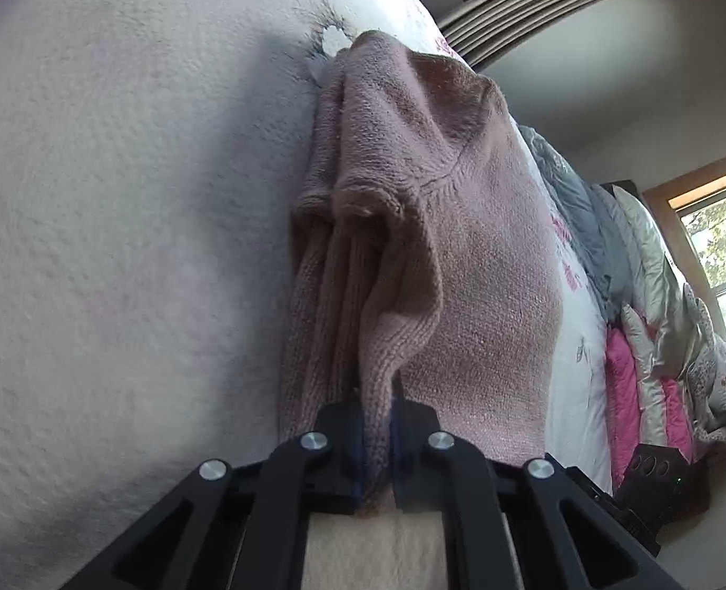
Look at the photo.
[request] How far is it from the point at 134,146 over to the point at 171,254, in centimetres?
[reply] Approx. 4.2 centimetres.
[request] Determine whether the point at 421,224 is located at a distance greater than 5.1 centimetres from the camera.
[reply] Yes.
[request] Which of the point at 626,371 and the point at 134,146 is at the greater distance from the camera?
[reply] The point at 626,371.
